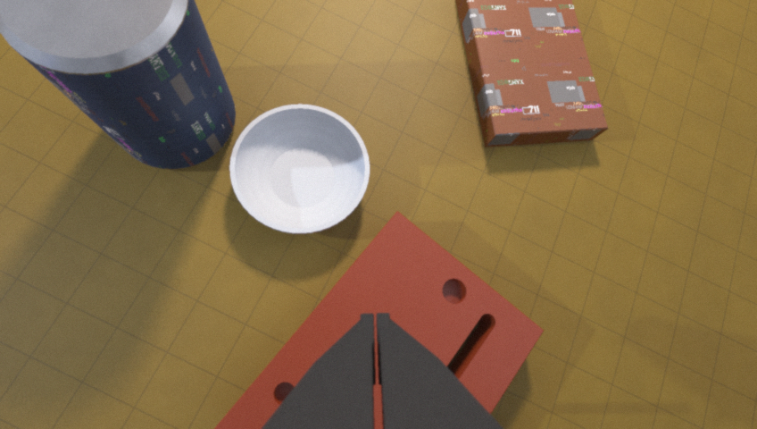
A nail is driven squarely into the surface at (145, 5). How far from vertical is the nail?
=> 0 deg
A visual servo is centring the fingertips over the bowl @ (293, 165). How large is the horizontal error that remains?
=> 10 centimeters
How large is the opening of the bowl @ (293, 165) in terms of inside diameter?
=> 8 centimeters
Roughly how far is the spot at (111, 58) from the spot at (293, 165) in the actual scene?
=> 12 centimeters
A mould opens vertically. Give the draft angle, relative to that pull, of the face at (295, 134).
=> 58 deg
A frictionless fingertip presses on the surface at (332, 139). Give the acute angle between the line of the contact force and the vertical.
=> 36 deg
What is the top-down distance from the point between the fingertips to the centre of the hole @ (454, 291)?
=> 6 centimeters
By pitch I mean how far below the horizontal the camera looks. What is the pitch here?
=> 73 deg
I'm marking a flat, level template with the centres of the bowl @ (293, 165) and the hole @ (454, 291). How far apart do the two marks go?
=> 12 centimeters
